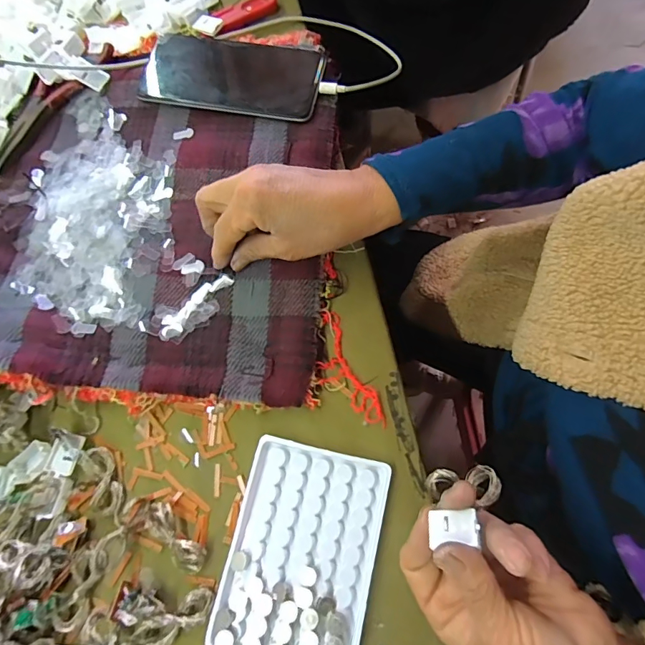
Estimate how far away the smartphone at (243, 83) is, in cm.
40.2
